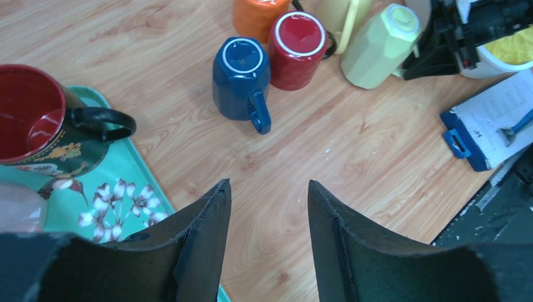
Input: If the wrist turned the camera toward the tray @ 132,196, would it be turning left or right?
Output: left
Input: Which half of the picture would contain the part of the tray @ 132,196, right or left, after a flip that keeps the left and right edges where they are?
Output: left
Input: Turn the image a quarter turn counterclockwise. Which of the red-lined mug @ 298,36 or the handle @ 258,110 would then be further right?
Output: the handle
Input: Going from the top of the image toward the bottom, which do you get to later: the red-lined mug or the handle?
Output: the handle
